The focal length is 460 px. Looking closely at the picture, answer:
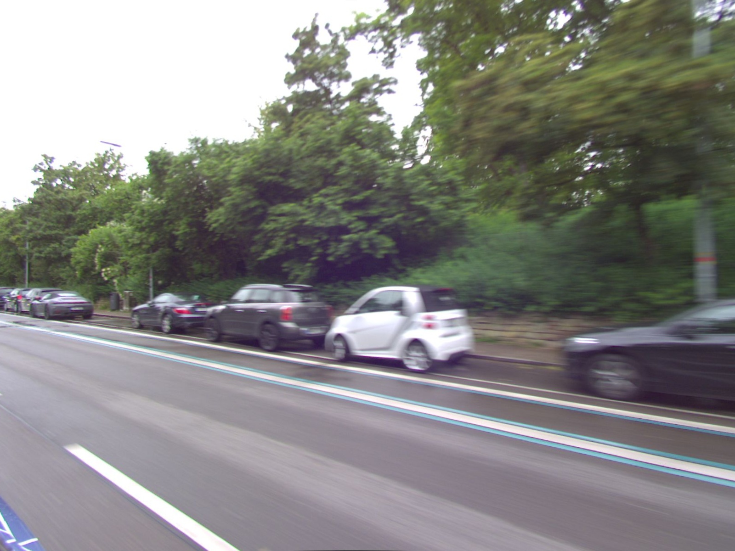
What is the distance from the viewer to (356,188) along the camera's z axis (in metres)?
14.7

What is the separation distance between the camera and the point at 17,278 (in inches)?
1782

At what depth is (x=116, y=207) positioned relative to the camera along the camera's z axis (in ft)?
106

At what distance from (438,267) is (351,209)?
3.51m

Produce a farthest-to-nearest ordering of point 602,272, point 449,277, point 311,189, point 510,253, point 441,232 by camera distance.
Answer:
point 441,232, point 311,189, point 510,253, point 449,277, point 602,272

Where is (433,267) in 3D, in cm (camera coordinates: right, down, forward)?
(213, -26, 1482)

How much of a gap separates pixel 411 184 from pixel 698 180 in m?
8.13

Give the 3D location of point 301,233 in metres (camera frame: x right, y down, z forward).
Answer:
(-2.31, -1.44, 15.86)

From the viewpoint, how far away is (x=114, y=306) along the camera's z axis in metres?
25.6

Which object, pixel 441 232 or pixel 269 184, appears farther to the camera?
pixel 441 232

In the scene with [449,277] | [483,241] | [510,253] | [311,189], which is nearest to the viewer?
[449,277]

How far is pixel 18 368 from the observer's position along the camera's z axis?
26.6 feet

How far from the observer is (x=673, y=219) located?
12564 millimetres

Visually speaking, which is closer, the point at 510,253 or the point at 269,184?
the point at 510,253

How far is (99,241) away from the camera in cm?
2605

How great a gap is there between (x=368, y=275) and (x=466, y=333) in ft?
27.1

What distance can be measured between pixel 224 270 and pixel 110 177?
2321 cm

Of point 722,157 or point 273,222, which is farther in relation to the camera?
point 273,222

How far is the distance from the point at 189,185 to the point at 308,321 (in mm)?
11819

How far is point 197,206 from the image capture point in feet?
63.0

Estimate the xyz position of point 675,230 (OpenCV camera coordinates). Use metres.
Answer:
(8.14, -1.16, 12.33)

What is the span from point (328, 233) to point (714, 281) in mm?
10227

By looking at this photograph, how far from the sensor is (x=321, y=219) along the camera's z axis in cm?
1684
